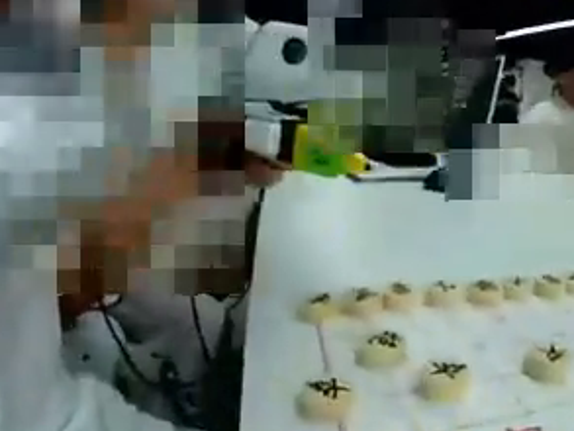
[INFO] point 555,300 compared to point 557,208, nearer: point 555,300
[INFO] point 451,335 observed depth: 230 mm
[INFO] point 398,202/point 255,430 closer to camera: point 255,430
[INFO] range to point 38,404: 224 mm
